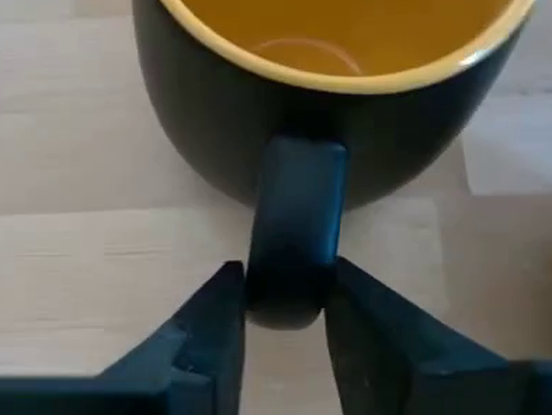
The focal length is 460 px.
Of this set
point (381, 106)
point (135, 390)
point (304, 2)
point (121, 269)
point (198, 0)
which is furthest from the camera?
point (121, 269)

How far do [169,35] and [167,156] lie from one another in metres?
0.103

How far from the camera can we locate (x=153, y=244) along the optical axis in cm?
18.3

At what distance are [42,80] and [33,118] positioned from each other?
19 mm

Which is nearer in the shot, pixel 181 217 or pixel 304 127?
pixel 304 127

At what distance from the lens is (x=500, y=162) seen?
0.654 ft

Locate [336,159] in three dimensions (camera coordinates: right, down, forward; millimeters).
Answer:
(12, -10, 96)

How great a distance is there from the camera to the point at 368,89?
0.289ft

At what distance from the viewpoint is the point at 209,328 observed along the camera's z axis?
70 millimetres

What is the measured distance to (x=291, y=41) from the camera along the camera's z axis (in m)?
0.170

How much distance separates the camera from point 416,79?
0.089 meters

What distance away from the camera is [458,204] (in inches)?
7.64

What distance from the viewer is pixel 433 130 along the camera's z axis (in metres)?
0.105

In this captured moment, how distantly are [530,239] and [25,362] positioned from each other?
206 millimetres

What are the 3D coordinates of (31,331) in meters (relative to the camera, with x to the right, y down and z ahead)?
(-0.096, 0.049, 0.173)

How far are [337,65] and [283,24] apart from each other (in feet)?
0.081

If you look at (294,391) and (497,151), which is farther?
(497,151)

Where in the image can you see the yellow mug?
(340, 52)
